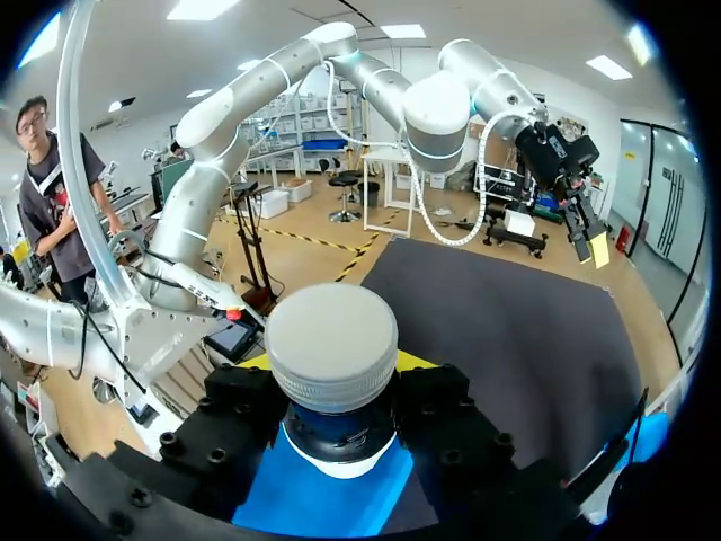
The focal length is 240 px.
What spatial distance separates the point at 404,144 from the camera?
37.7 centimetres

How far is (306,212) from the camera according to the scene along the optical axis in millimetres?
2685

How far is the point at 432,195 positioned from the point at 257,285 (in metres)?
2.707

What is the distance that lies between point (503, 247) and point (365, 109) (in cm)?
314.6

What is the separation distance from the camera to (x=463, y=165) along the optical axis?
3.331 m

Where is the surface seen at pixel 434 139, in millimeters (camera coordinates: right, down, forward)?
(123, -177, 289)

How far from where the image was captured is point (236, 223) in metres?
2.585

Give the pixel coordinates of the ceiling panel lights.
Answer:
(407, 30)

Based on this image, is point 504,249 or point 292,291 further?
point 504,249

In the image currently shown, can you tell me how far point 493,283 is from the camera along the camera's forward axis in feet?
1.393

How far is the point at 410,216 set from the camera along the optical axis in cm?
202.2

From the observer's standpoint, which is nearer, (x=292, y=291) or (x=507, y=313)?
(x=507, y=313)

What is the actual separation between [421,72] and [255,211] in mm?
3390

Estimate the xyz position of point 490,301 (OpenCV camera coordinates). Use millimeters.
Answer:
(268, 70, 385)

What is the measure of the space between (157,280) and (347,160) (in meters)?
3.598

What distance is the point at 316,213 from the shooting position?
2652mm

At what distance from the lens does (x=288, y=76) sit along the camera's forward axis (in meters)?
0.375

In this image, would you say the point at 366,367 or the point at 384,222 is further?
the point at 384,222
